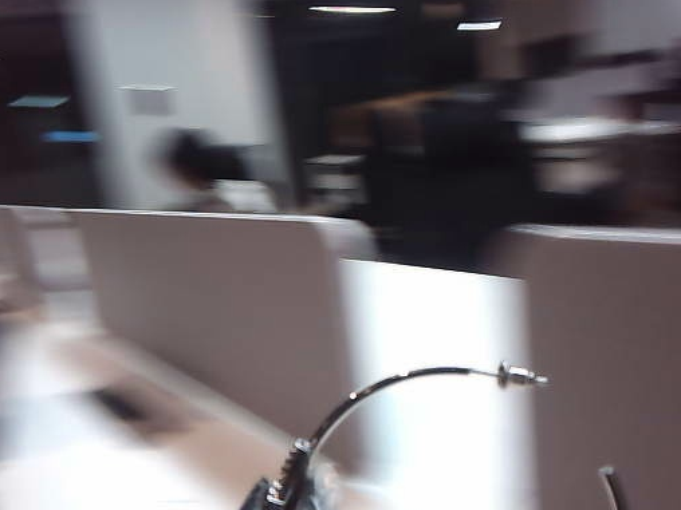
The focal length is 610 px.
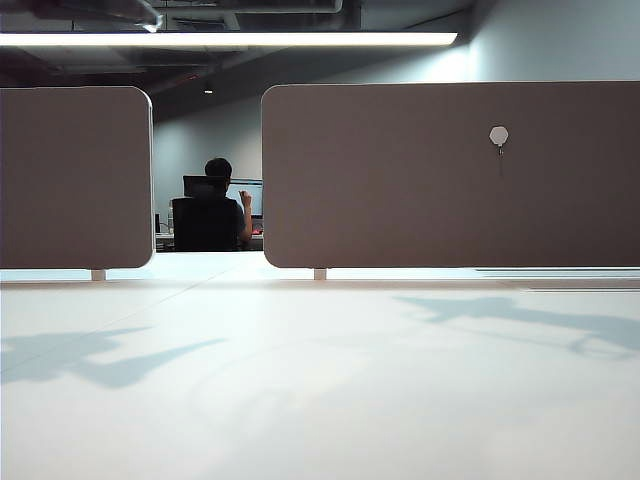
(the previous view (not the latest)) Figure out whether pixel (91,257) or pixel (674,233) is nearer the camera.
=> Pixel (674,233)
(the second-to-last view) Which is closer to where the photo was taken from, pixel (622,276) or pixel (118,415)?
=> Pixel (622,276)
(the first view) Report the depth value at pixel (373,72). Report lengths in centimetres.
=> Approximately 416.8 cm
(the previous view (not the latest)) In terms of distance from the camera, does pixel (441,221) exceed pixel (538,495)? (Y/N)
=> Y
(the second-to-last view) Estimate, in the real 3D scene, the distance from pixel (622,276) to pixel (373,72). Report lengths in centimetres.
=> Approximately 399.6 cm
